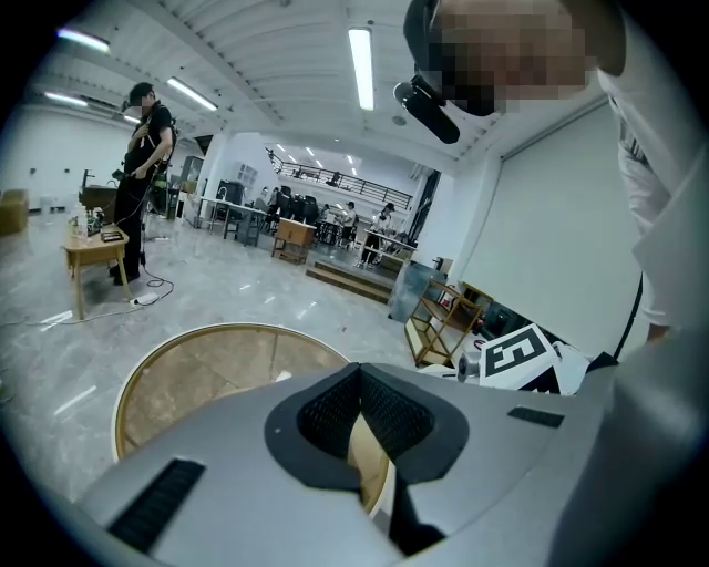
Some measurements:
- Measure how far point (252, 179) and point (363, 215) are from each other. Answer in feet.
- about 11.2ft
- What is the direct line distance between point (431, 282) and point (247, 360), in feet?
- about 5.8ft
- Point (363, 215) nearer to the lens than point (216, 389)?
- no
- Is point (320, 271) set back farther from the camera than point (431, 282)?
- yes
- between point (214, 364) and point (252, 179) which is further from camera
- point (252, 179)
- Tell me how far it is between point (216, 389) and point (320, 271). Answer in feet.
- about 7.8ft
